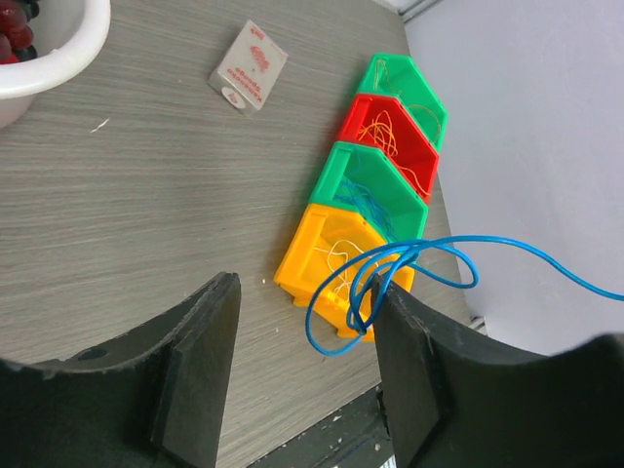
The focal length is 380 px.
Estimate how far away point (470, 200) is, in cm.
83.7
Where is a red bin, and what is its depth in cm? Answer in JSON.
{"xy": [362, 107], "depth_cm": 60.8}
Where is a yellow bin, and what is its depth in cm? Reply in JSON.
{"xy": [307, 249], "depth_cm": 46.5}
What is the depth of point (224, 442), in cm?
39.5
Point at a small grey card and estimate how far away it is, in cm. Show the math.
Position in the image: (249, 78)
Opposite edges: (227, 51), (274, 82)
Size in pixels = sqrt((274 - 227)^2 + (82 - 51)^2) = 56 px
Real size: about 7.0 cm
Depth = focal length * real size / size in pixels = 380 * 7.0 / 56 = 47.5 cm
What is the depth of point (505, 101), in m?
0.770
